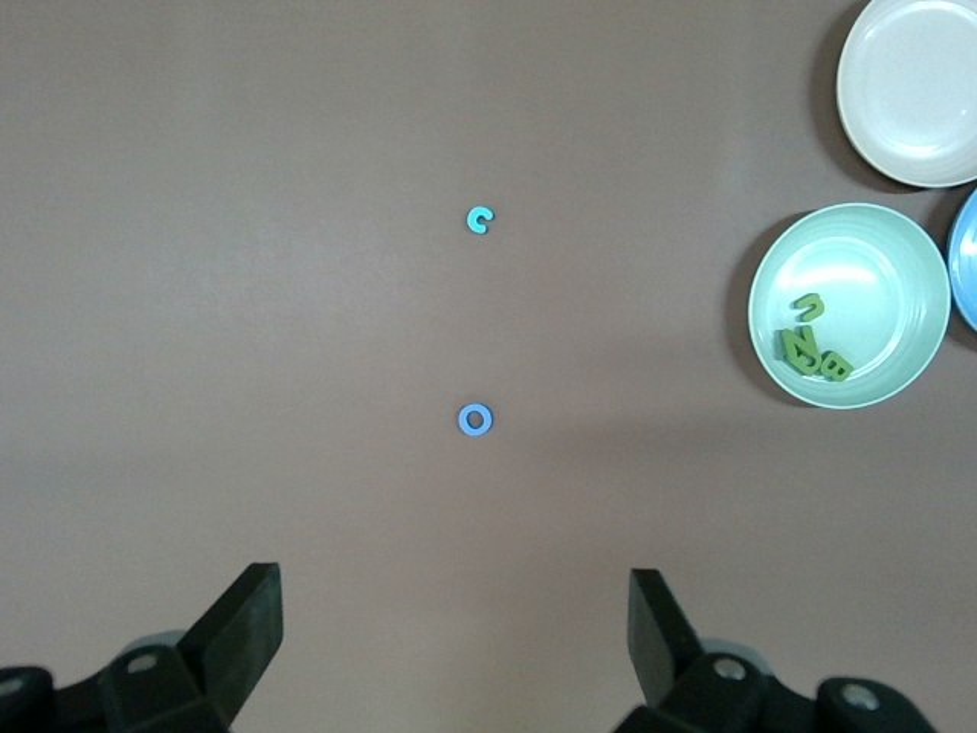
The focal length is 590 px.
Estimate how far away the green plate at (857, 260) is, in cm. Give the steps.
Physical span ~ 19.8 cm
Edges: (802, 400), (895, 212)
Apparent span = sqrt((895 - 802)**2 + (400 - 212)**2) = 210 px
Distance = focal length * physical span / apparent span = 590 * 19.8 / 210 = 55.6 cm
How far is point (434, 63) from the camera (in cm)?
55.9
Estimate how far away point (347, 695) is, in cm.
63.3
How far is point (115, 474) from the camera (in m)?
0.600
